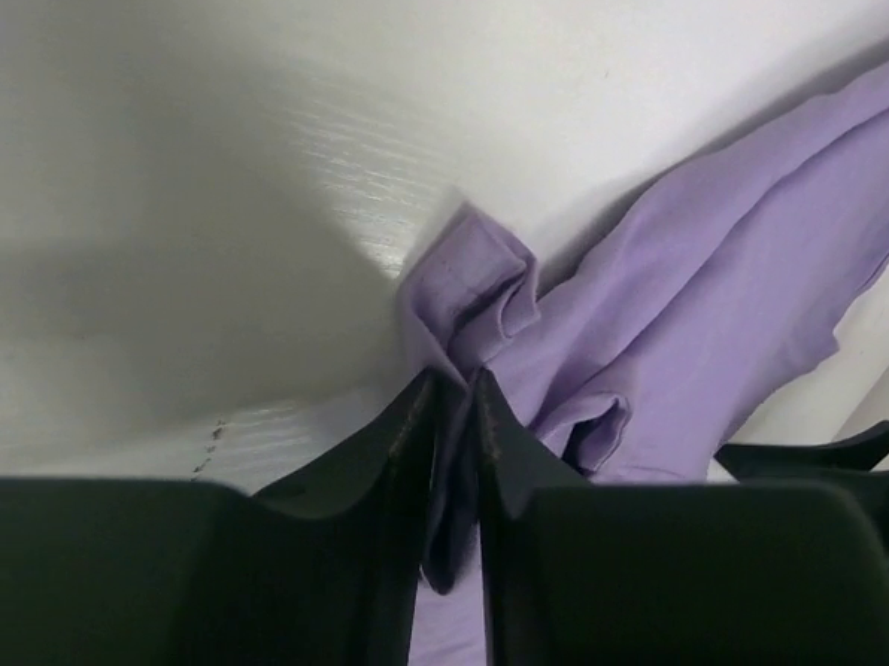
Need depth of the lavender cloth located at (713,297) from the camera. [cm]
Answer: 21.8 centimeters
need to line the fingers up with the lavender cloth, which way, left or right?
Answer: Right
